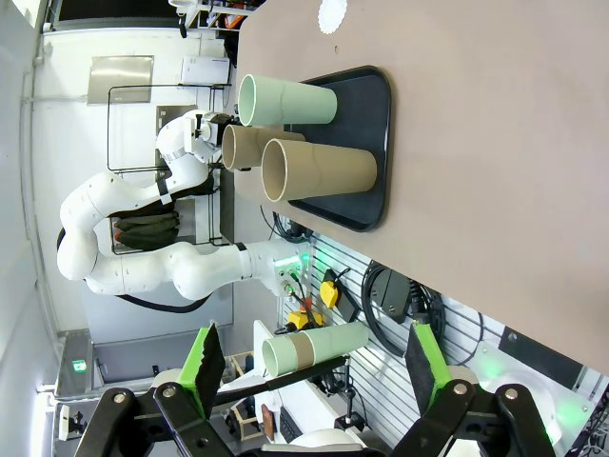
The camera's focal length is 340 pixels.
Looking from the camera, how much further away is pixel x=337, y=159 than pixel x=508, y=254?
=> Approximately 0.138 m.
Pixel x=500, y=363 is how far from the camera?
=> Approximately 0.471 m.
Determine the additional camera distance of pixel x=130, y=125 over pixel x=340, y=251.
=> Approximately 2.859 m.
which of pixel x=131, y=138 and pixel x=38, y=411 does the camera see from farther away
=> Pixel x=131, y=138.
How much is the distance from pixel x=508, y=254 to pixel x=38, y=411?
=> Approximately 3.998 m.
